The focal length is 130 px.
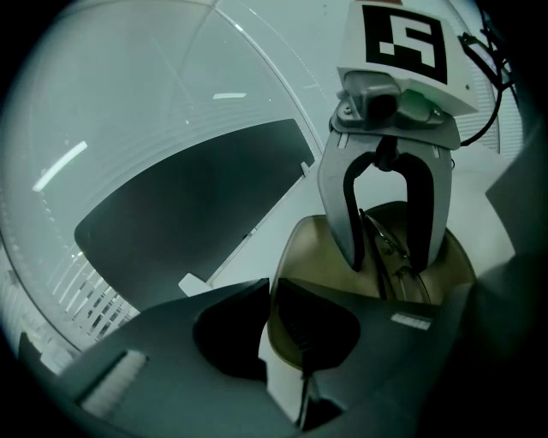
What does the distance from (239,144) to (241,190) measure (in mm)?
131

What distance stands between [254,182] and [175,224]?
217 mm

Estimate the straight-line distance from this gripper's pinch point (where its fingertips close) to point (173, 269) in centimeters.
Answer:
20.9

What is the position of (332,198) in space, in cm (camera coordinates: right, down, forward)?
(4.6, -1.5, 9.6)

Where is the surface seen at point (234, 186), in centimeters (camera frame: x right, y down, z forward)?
(-9.6, -7.3, 29.5)

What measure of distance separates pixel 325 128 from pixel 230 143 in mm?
656

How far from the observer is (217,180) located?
0.27 metres

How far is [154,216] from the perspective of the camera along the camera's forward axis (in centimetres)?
17.6

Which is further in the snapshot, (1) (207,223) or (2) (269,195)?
(2) (269,195)

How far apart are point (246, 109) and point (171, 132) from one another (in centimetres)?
27.3

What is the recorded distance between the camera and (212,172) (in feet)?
0.85

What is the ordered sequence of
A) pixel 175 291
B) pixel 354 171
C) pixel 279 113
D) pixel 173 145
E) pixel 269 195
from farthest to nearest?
pixel 279 113 → pixel 269 195 → pixel 173 145 → pixel 175 291 → pixel 354 171

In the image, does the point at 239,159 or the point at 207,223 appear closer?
the point at 207,223

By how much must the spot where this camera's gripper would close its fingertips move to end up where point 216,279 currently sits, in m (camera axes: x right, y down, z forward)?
(-0.131, 0.078, 0.135)

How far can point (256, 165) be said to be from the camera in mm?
349

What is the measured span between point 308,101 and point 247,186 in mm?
708

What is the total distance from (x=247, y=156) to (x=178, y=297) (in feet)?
1.20

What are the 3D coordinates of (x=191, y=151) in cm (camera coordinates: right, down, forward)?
(-17.4, -13.8, 22.7)

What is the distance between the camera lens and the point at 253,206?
0.33 metres

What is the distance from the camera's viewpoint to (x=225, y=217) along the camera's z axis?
275mm

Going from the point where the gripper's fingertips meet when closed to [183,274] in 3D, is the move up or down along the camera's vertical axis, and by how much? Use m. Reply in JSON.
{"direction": "down", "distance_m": 0.053}

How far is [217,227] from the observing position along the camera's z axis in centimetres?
25.9

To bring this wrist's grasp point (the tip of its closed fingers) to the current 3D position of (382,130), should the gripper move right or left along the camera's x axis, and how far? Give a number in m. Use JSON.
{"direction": "right", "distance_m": 0.066}

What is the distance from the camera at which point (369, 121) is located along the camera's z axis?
0.206 ft

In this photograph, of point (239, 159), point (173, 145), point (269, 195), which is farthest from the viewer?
point (269, 195)

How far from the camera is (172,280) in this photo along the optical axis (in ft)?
0.60
